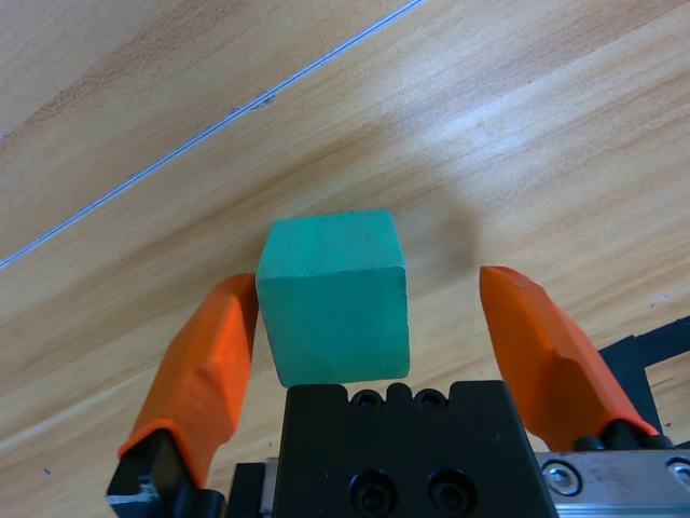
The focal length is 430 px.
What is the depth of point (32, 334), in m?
0.17
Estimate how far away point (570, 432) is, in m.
0.10
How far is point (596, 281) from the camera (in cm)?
16.3
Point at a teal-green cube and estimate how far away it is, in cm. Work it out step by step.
Pixel: (331, 283)
Opposite edges: (260, 304), (405, 292)
Size in the image = √((405 - 260)² + (304 - 292)²) = 145 px
True size ≈ 3.9 cm
Distance = focal length × true size / size in the image = 430 × 3.9 / 145 = 11.6 cm
